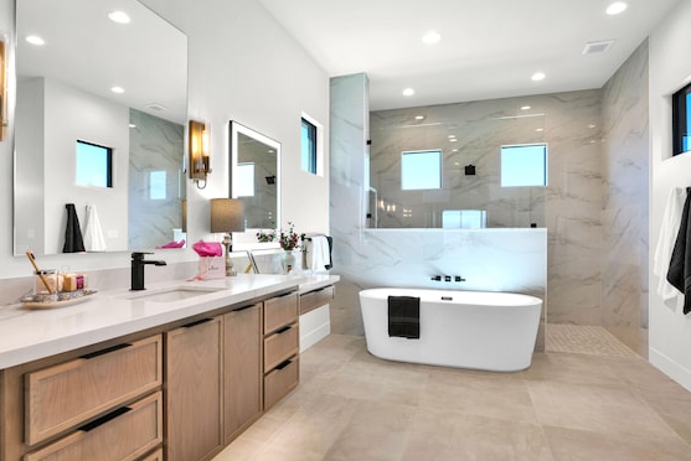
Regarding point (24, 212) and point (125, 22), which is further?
point (125, 22)

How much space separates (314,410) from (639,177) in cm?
385

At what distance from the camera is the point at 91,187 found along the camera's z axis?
1.94 metres

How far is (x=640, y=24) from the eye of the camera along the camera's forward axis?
3.74 m

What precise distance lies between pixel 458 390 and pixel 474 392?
0.11m

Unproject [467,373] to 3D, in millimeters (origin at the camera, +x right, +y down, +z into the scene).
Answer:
(1011, 1198, 3427)

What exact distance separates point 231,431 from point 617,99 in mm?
5242

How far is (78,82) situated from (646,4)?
13.5 feet

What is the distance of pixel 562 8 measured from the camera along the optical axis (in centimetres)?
351

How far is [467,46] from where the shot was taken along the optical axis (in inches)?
165

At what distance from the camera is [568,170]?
5549mm

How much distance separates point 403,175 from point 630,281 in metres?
3.08

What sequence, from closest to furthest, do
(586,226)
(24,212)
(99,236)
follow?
(24,212) → (99,236) → (586,226)

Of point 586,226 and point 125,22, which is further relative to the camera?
point 586,226

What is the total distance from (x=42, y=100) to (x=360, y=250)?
350 cm

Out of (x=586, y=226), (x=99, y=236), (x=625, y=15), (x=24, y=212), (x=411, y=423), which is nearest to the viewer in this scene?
(x=24, y=212)

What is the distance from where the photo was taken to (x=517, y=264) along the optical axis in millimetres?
4259

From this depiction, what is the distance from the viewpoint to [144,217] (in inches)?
87.9

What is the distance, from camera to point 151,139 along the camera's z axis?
229cm

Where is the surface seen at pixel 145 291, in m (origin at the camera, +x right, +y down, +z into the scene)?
(-1.02, 0.31, 2.06)

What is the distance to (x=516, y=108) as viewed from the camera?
18.9ft

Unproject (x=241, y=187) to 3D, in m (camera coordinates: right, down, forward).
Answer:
(-0.79, -0.32, 3.10)

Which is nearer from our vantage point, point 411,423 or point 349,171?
point 411,423
